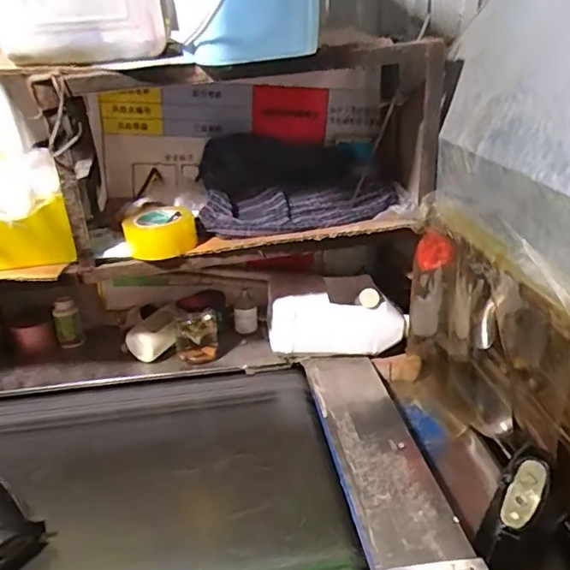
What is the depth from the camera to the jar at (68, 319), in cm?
114.7
